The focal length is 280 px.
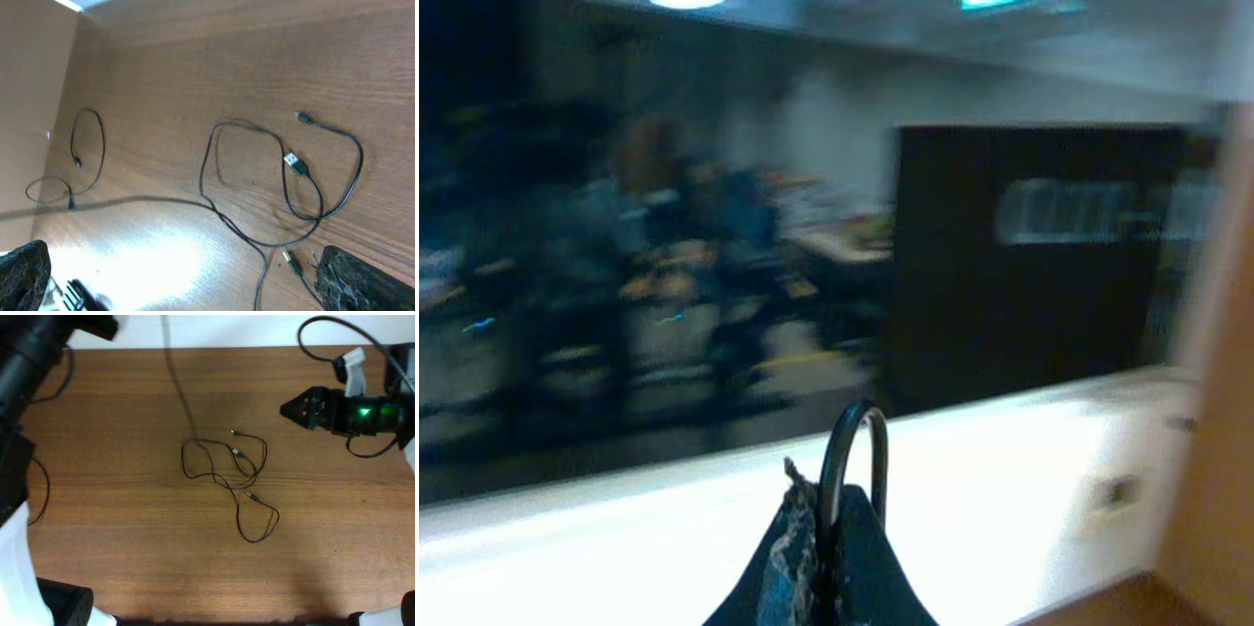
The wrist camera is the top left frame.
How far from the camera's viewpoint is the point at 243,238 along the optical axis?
1.302ft

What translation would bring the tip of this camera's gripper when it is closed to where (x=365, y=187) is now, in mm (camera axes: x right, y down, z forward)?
(176, -1, 218)

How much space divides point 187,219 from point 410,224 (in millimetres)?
297

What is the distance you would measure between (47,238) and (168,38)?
68.4 centimetres

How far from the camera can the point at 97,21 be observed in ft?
2.630

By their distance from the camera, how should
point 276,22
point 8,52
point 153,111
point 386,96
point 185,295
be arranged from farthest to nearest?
point 8,52 → point 153,111 → point 185,295 → point 276,22 → point 386,96

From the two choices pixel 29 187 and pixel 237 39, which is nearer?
pixel 237 39

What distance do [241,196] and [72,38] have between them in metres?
0.825

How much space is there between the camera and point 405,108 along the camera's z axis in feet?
0.986

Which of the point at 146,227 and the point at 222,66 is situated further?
the point at 146,227

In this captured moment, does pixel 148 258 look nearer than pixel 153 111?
Yes

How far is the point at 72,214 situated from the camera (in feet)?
2.393

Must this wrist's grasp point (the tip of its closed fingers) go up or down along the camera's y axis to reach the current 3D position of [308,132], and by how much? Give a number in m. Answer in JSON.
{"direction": "up", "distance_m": 0.063}

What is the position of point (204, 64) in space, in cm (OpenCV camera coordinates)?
(-0.6, -16.0, 49.4)

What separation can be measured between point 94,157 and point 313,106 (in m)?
0.541

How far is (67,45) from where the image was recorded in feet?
2.907

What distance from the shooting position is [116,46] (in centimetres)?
70.6

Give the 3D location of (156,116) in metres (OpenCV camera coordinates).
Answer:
(-0.102, -0.079, 0.558)

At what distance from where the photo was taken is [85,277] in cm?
64.7

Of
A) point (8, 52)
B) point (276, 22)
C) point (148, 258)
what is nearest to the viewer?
point (276, 22)

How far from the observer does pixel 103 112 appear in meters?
0.702

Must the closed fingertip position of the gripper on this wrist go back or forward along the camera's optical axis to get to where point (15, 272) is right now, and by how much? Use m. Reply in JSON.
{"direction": "back", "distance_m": 0.023}

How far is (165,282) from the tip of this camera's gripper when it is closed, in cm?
43.4

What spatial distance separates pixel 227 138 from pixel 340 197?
18.1cm

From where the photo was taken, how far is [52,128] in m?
0.896

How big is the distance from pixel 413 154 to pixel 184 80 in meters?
0.364

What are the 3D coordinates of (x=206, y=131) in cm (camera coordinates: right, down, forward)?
(-0.3, -3.9, 46.8)
